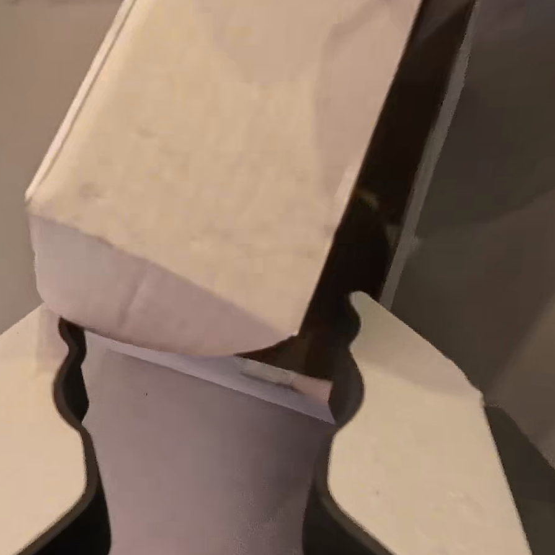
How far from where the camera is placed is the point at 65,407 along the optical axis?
0.274 ft

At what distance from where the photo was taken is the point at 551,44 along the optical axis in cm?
23.4

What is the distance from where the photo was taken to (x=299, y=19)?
9.8cm

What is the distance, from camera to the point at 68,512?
62mm

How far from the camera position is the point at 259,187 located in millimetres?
89

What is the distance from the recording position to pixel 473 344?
187 millimetres

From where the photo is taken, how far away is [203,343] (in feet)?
0.299

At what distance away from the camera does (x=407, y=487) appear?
7.4 centimetres

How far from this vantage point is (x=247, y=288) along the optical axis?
0.281ft
